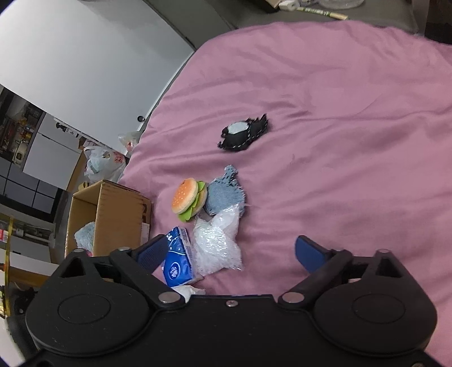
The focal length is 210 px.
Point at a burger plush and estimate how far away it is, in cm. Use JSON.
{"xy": [190, 195], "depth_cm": 23.6}
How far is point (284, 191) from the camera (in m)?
0.206
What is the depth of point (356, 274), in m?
0.076
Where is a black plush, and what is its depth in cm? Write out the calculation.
Pixel: (237, 142)
Opposite edges: (218, 143), (267, 127)
Apparent size = √((267 − 218)² + (143 − 127)²) = 52 px
Real size ≈ 6.3 cm
Depth = focal length × real size / apparent size = 210 × 6.3 / 52 = 25.4 cm
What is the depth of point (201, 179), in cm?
27.6
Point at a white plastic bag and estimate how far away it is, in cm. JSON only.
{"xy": [217, 251], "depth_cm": 19.4}
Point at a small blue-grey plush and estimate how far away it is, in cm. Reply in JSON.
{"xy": [225, 192], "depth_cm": 23.5}
